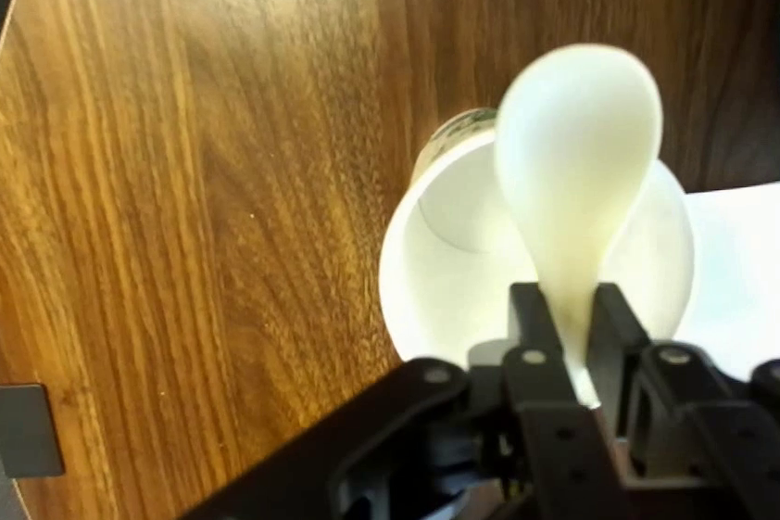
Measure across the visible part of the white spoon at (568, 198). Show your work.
Physical size ≈ 3.2 cm
Endpoints: (496, 173), (626, 219)
Size in pixels = √((626 - 496)² + (219 - 173)²) = 138 px
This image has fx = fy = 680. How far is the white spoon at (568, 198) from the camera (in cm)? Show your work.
Depth = focal length × physical size / size in pixels = 680 × 3.2 / 138 = 15.8 cm
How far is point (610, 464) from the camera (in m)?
0.091
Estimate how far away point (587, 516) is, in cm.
7.9
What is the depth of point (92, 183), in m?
0.278
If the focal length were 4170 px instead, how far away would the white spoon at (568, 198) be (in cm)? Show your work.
Depth = focal length × physical size / size in pixels = 4170 × 3.2 / 138 = 96.7 cm
